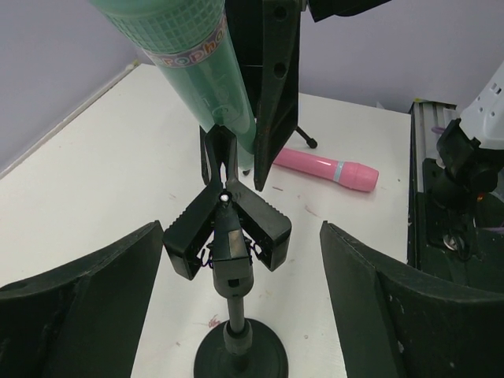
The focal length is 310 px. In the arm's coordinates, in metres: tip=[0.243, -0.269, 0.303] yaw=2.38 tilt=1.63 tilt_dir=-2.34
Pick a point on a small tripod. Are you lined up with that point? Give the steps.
Small tripod: at (240, 348)
Spot straight below the gripper: (240, 231)
Offset right in the image ≈ -0.009 m
Offset up in the image ≈ -0.007 m
Image right, in the arm's axes = (cos(yaw), sin(yaw)) = (cos(2.38), sin(2.38)) = (-0.724, 0.690)
Image up, in the arm's axes = (-sin(yaw), cos(yaw)) = (-0.690, -0.724)
Move = offset right * image right + offset up * image up = -0.009 * (-0.724, 0.690) + (-0.007) * (-0.690, -0.724) = (0.011, -0.001) m
Goal = tip + move = (0.243, -0.269) + (0.011, -0.001) = (0.254, -0.270) m
Length of the move = sqrt(0.011^2 + (-0.001)^2) = 0.011 m
Lined up (within 0.02 m)? 0.011 < 0.02, so yes
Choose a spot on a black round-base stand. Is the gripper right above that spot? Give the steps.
Black round-base stand: at (264, 361)
Spot straight below the gripper: (240, 231)
Offset right in the image ≈ 0.013 m
Offset up in the image ≈ 0.012 m (measured in the arm's xy plane; from this camera angle, the point appears below the landing spot)
Image right, in the arm's axes = (cos(yaw), sin(yaw)) = (cos(2.38), sin(2.38)) = (-0.724, 0.690)
Image up, in the arm's axes = (-sin(yaw), cos(yaw)) = (-0.690, -0.724)
Move = offset right * image right + offset up * image up = 0.013 * (-0.724, 0.690) + 0.012 * (-0.690, -0.724) = (-0.018, 0.000) m
Goal = tip + move = (0.243, -0.269) + (-0.018, 0.000) = (0.225, -0.269) m
Length of the move = sqrt((-0.018)^2 + 0.000^2) = 0.018 m
Lined up (within 0.02 m)? 0.018 < 0.02, so yes
